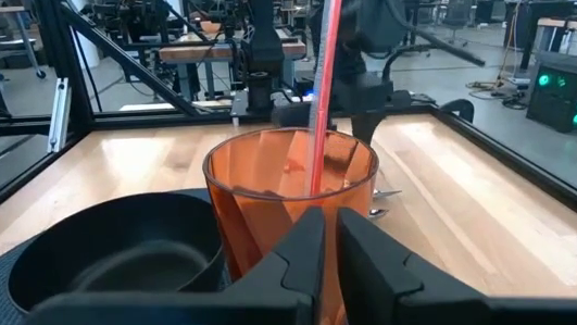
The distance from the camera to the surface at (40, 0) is 66.0 centimetres.
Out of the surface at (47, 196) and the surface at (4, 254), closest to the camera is the surface at (4, 254).
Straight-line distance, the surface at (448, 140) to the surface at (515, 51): 407.6 centimetres.
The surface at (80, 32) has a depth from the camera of 71.0 centimetres.
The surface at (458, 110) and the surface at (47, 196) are 76.9 centimetres apart.
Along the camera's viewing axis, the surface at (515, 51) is 384.9 centimetres out.
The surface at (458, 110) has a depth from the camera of 75.4 centimetres.
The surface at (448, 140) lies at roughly 65.6 centimetres from the camera.
